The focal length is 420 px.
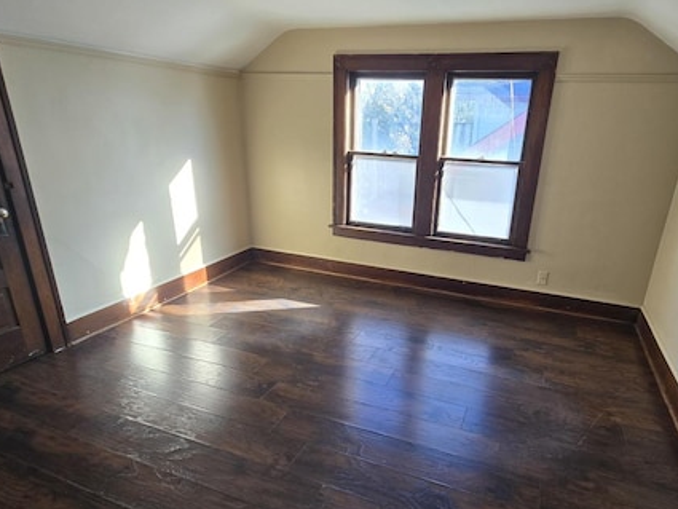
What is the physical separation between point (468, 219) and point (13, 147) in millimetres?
3151

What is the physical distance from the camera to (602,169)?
119 inches

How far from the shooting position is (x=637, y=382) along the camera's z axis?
2.42m

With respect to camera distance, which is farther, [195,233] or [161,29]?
[195,233]

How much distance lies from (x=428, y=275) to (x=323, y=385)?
5.80ft

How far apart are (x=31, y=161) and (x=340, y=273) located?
2.49m

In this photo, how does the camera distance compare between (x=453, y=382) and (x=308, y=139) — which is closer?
(x=453, y=382)

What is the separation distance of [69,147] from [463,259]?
2996 mm

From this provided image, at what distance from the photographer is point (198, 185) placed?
3.98 m

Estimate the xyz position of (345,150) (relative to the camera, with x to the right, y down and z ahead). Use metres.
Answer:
(0.09, -0.93, 3.95)

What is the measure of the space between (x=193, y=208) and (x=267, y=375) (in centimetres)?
195

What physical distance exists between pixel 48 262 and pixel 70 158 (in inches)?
26.6

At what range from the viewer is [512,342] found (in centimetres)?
294

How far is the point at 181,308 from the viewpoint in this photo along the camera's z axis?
3604 millimetres

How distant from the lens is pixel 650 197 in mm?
2912

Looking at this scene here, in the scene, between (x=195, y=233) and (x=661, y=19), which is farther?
(x=195, y=233)

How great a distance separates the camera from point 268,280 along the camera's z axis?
4.23 metres

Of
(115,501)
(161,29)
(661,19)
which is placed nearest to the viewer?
(115,501)

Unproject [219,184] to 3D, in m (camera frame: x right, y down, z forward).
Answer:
(-1.09, -0.64, 4.20)

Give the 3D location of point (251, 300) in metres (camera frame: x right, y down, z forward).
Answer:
(-0.73, 0.42, 3.74)

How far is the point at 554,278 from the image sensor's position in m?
3.36

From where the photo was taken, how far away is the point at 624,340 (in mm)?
2917

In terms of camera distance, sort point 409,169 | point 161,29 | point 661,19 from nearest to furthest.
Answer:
point 661,19, point 161,29, point 409,169
